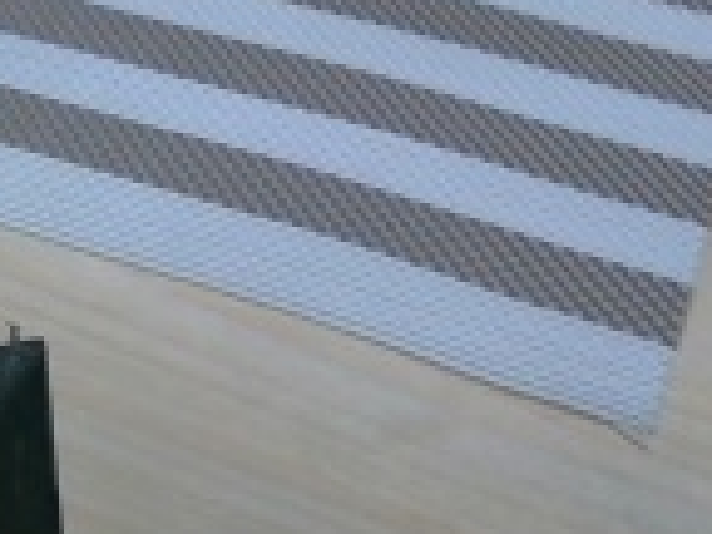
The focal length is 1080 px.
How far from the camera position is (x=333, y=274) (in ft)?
0.526

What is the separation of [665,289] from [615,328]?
0.41 inches

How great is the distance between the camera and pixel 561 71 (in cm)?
18.3

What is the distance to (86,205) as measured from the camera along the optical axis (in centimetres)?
16.8

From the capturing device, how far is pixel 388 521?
139mm

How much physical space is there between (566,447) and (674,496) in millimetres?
15

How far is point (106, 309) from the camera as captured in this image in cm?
15.8

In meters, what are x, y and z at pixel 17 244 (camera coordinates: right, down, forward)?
(-0.052, -0.003, 0.164)

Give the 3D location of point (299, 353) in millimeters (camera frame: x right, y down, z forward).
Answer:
(-8, 13, 153)

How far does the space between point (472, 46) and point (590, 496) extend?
0.083m

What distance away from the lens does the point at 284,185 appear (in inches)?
6.69

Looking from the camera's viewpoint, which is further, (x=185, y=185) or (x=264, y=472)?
(x=185, y=185)

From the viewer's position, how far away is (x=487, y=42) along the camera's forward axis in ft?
0.613

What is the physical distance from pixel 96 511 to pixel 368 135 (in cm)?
7.3

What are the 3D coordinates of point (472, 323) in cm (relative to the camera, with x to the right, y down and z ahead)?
(1.7, 0.8, 15.5)

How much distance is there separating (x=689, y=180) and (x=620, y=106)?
0.018 m

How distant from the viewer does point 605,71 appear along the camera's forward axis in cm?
18.3

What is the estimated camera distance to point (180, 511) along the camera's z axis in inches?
5.51
